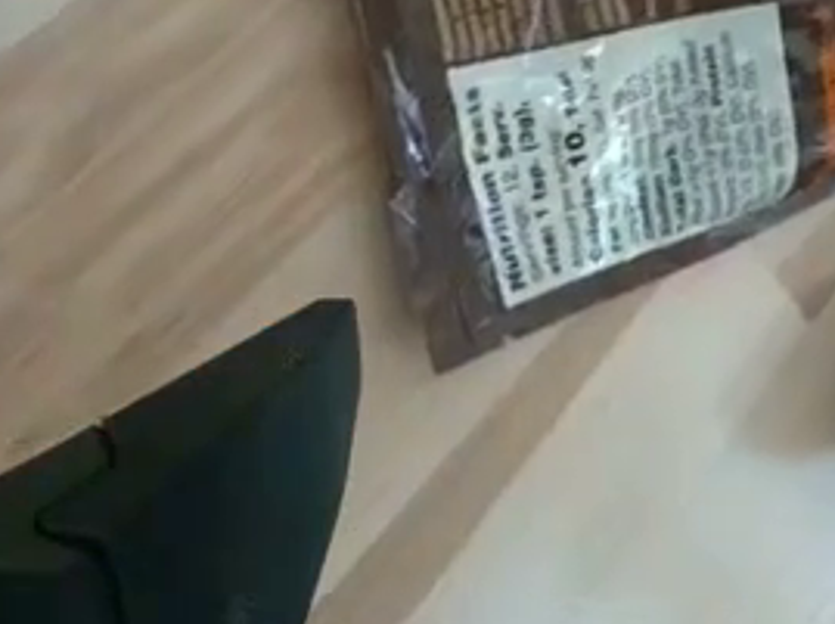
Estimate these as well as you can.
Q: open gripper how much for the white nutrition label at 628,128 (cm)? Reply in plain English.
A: My estimate is 4.0 cm.
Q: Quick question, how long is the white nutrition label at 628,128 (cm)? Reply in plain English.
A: Maybe 5.9 cm.
